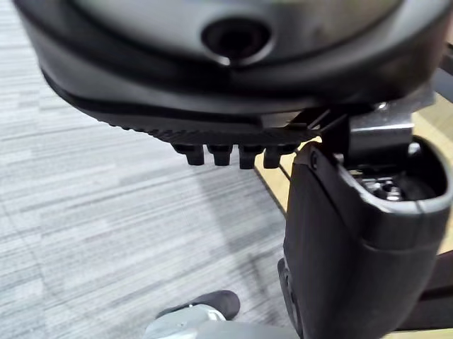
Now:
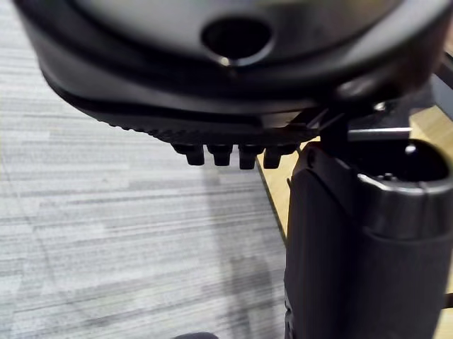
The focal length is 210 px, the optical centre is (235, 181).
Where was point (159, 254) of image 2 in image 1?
[164, 233]
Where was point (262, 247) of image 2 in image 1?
[255, 208]
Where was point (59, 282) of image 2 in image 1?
[78, 276]
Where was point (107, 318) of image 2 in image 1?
[131, 295]
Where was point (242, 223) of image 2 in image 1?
[232, 192]
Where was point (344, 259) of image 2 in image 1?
on the gripper
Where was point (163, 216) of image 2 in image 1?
[159, 201]
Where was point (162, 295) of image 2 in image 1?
[175, 266]
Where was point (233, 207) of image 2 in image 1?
[221, 180]
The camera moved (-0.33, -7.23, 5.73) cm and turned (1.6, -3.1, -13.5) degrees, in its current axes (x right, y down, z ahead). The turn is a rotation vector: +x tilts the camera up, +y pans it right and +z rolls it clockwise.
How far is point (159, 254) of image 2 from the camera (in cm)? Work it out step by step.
Match in image 1: (164, 233)
Lens distortion: small
With the camera's turn undone = (164, 233) rotated by (-1.6, 3.1, 13.5) degrees = (165, 222)
Shift in y = 222 − 254 = -32 px
Pixels from centre = 222 − 181 = 41 px
Depth = (focal length × move down − pixels from centre × move ahead) ÷ shift = (210 × (-7.23) − 41 × 5.73) ÷ (-32) = (-1518.3 − 234.93) ÷ (-32) = -1753.23 ÷ (-32) = 54.8 cm
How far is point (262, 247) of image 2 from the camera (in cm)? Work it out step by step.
Match in image 1: (255, 208)
Lens distortion: small
With the camera's turn undone = (255, 208) rotated by (-1.6, 3.1, 13.5) degrees = (259, 219)
Shift in y = 219 − 247 = -28 px
Pixels from centre = 219 − 181 = 38 px
Depth = (focal length × move down − pixels from centre × move ahead) ÷ shift = (210 × (-7.23) − 38 × 5.73) ÷ (-28) = (-1518.3 − 217.74) ÷ (-28) = -1736.04 ÷ (-28) = 62.0 cm
